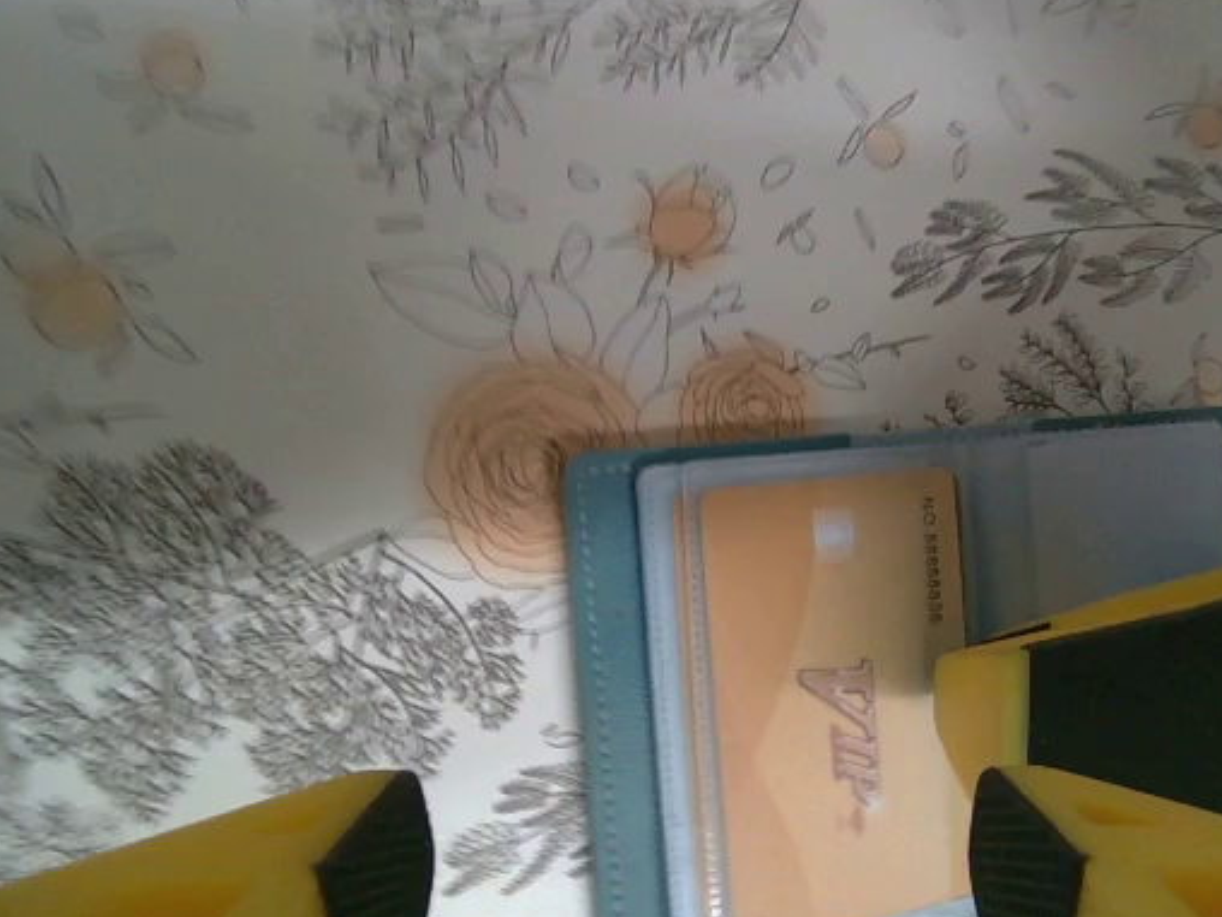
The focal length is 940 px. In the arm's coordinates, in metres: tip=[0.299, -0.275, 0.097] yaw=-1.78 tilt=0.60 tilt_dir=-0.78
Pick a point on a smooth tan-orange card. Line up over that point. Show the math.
Smooth tan-orange card: at (831, 574)
Where the gripper would land: (540, 678)
Offset right in the picture ~ 0.053 m
Offset up in the picture ~ 0.018 m
Picture right, in the arm's axes = (cos(yaw), sin(yaw)) = (cos(-1.78), sin(-1.78)) = (-0.208, -0.978)
Picture up, in the arm's axes = (-sin(yaw), cos(yaw)) = (0.978, -0.208)
Move = offset right * picture right + offset up * picture up = 0.053 * (-0.208, -0.978) + 0.018 * (0.978, -0.208) = (0.007, -0.056) m
Target = tip + move = (0.299, -0.275) + (0.007, -0.056) = (0.306, -0.331) m
Distance to move = sqrt(0.007**2 + (-0.056)**2) = 0.056 m
Lined up already (within 0.02 m)? 0.056 >= 0.02, so no
